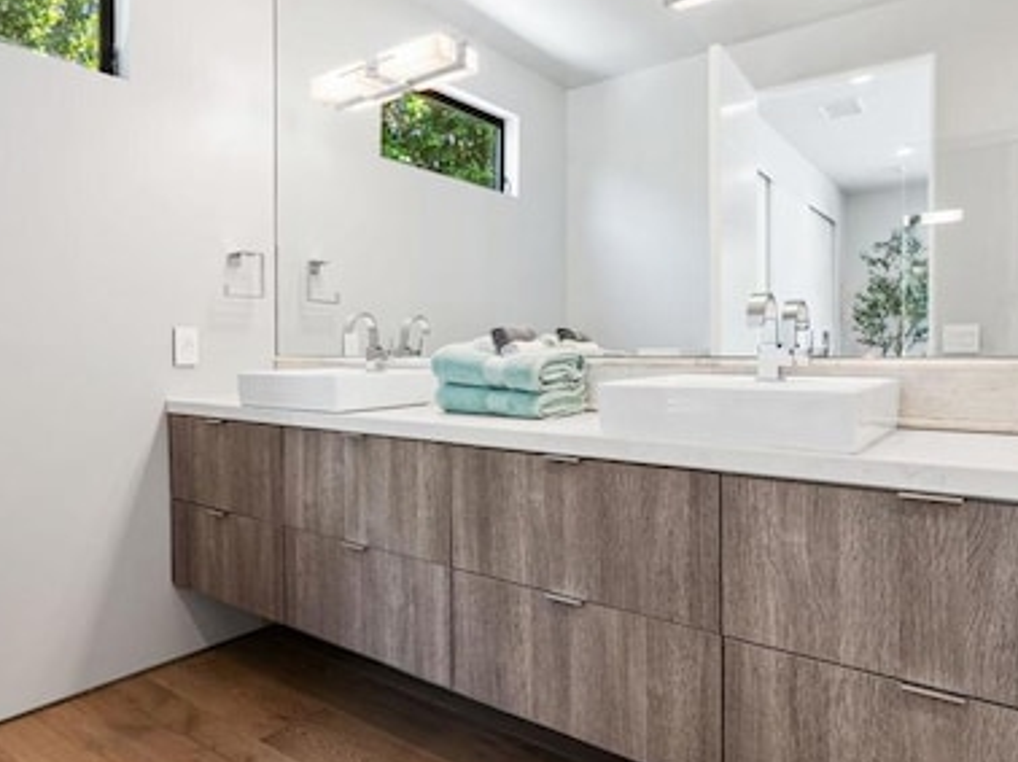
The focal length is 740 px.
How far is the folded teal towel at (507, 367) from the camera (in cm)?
181.2
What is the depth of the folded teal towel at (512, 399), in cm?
182.1
